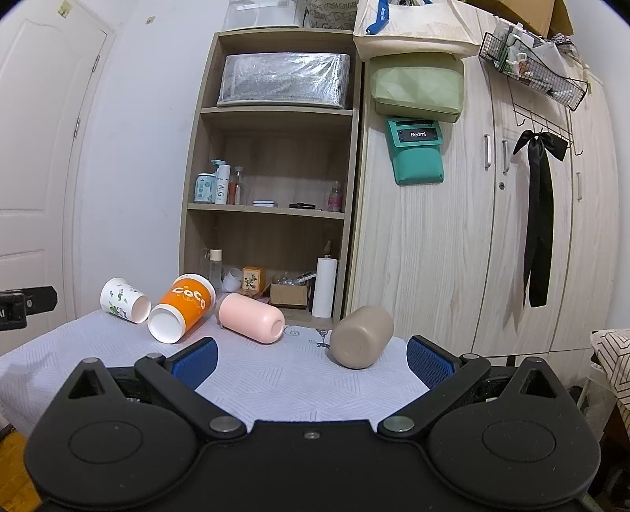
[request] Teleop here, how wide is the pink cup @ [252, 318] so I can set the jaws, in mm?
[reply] 63 mm
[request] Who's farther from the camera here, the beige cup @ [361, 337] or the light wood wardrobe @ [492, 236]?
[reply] the light wood wardrobe
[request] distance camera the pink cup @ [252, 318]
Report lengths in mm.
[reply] 445 mm
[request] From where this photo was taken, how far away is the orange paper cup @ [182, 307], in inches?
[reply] 16.0 in
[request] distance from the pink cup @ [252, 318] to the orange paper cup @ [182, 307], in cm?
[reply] 11.0 cm
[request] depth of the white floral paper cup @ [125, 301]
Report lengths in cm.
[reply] 42.2 cm
